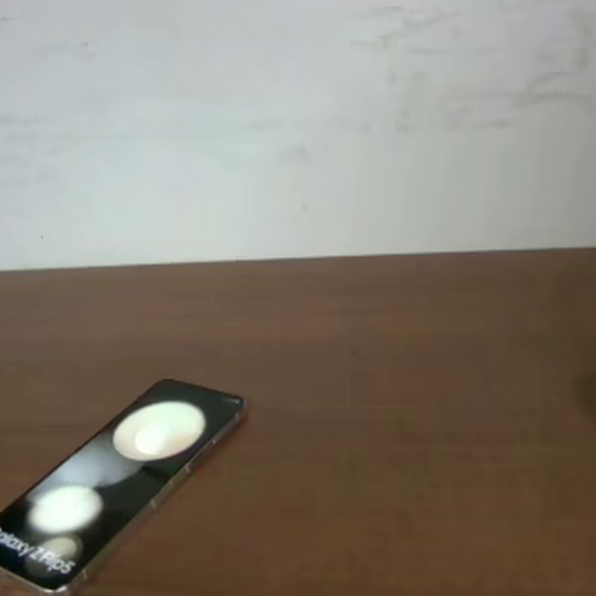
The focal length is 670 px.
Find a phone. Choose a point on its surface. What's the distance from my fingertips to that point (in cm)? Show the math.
Where the fingertips would meet: at (293, 584), depth ~ 9.5 cm
Phone: at (48, 539), depth ~ 33.4 cm
Ahead = object depth - fingertip depth = 33.4 - 9.5 = 23.9 cm
Right of the fingertips ~ -12.5 cm
Down from the fingertips ~ 6.6 cm
Straight-line distance = sqrt(ahead**2 + right**2 + down**2) = sqrt(23.9**2 + (-12.5)**2 + 6.6**2) = 27.8 cm
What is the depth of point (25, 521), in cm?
34.8
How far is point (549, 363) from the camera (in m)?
0.439
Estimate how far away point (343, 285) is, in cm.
56.9
